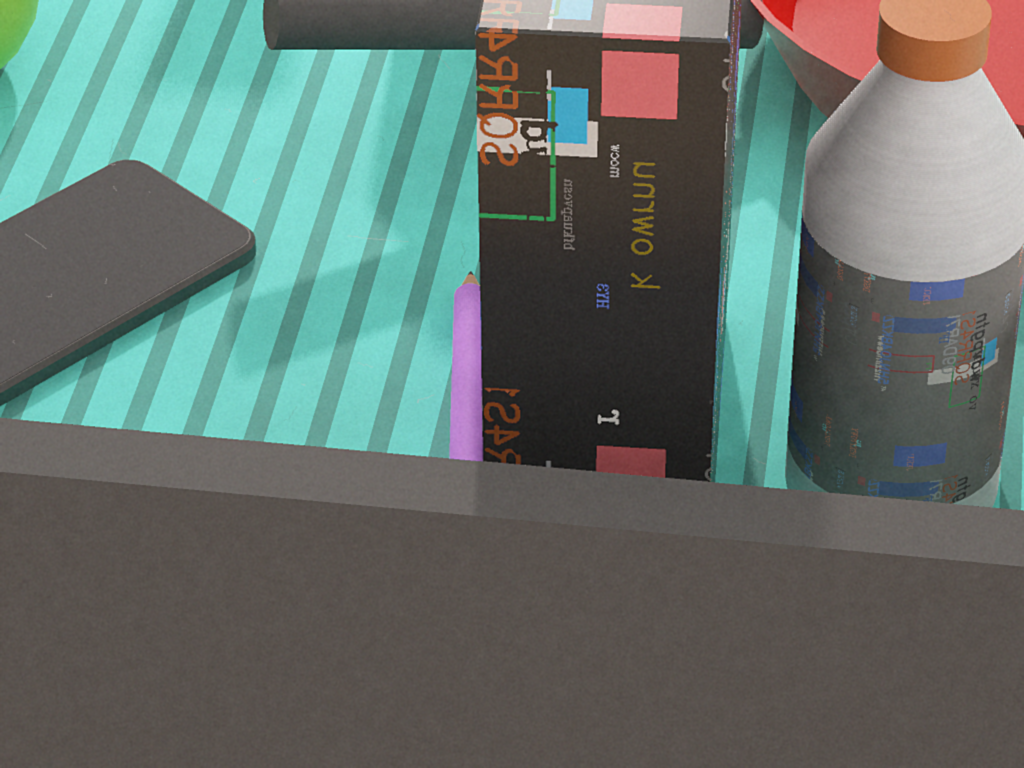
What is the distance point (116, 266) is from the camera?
1.001 meters

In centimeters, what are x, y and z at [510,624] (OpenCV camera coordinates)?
(0.0, 6.0, 76.2)

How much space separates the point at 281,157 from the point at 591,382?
300mm

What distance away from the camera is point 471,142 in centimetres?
106.8

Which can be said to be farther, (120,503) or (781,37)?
(781,37)

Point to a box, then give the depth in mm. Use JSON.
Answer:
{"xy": [605, 230], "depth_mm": 759}

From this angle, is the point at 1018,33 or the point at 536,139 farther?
the point at 1018,33

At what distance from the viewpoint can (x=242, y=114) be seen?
108.2 cm

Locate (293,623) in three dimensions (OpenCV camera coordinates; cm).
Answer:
(-5.5, 6.0, 77.2)

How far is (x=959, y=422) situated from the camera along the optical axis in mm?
879

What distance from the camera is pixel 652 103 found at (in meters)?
0.734

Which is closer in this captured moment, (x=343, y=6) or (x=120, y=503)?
(x=120, y=503)

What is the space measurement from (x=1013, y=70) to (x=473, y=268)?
220 mm

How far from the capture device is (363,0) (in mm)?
1011

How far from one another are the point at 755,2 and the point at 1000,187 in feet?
0.771

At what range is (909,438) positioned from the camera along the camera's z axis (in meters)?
0.878

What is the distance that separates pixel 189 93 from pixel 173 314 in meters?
0.127

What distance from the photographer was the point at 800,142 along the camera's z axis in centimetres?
106.7
